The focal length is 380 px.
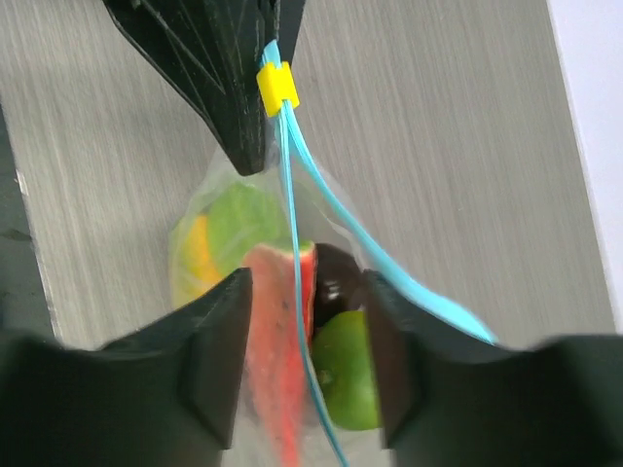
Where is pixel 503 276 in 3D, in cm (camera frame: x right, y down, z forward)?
(24.5, 5.6, 48.6)

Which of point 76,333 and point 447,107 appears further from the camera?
point 447,107

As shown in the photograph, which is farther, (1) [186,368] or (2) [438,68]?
(2) [438,68]

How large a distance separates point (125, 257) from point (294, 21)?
0.263 meters

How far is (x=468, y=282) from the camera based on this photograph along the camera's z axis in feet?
1.516

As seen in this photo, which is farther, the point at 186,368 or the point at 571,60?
the point at 571,60

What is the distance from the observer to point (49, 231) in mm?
299

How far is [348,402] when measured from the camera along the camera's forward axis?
0.219 m

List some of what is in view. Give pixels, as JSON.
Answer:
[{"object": "bagged food", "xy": [277, 331]}]

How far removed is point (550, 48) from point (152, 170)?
1.932 feet

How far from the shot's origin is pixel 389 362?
0.313 ft

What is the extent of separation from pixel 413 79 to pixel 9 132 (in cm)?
40.6

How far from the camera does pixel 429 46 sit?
46.9 centimetres

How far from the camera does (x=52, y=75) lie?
1.012 feet

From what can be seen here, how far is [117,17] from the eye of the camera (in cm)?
13.2

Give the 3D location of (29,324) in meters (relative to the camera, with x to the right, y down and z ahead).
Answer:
(-0.225, 0.073, 0.299)

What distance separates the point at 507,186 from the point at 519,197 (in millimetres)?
26

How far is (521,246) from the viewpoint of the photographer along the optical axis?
0.502m
